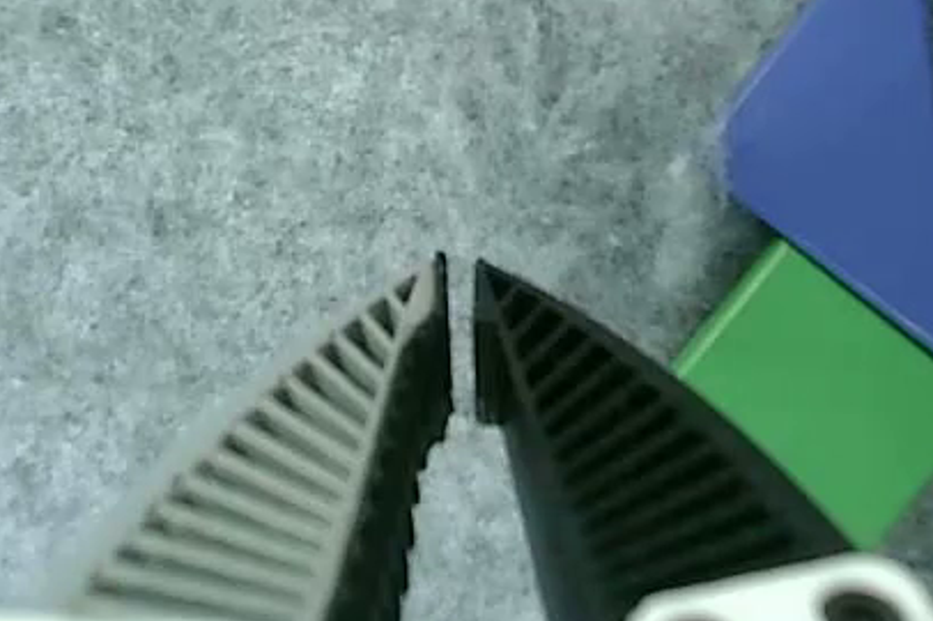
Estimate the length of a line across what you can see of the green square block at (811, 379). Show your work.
Real size ≈ 3.5 cm
Opposite edges: (721, 304), (930, 478)
Apparent size = √((930 − 721)² + (478 − 304)²) = 272 px
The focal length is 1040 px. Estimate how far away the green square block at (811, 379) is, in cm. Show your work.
Depth = focal length × real size / apparent size = 1040 × 3.5 / 272 = 13.4 cm
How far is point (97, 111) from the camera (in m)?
0.158
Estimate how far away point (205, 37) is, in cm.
15.6
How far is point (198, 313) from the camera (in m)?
0.156
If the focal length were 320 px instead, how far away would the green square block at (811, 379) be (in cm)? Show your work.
Depth = focal length × real size / apparent size = 320 × 3.5 / 272 = 4.1 cm
